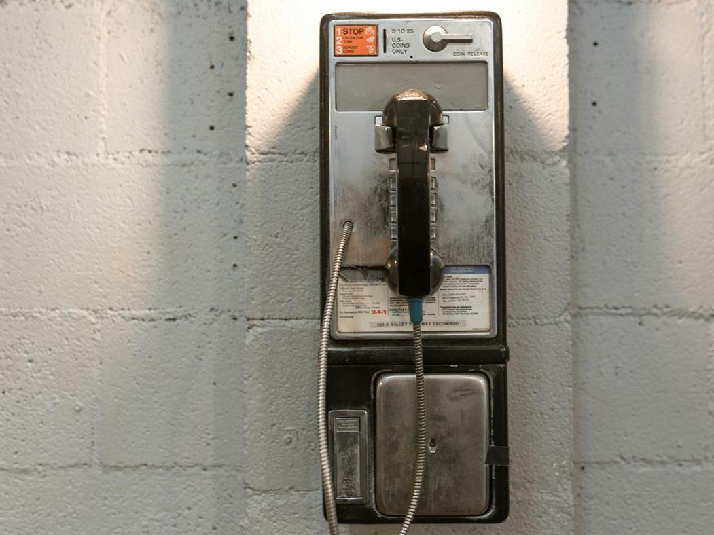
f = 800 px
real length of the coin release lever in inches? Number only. 2.1
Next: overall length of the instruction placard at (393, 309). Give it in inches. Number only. 6.4
